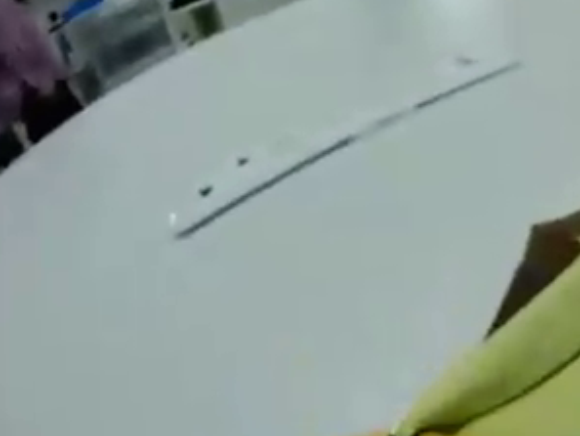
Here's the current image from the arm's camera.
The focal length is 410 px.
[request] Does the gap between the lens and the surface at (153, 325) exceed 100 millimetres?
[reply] yes
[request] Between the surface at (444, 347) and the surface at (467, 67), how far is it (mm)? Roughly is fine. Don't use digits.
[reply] two hundred fifty-four millimetres
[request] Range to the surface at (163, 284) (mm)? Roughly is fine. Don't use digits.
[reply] two hundred twenty-two millimetres
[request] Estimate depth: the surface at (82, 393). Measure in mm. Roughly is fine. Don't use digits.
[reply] one hundred eighty-four millimetres
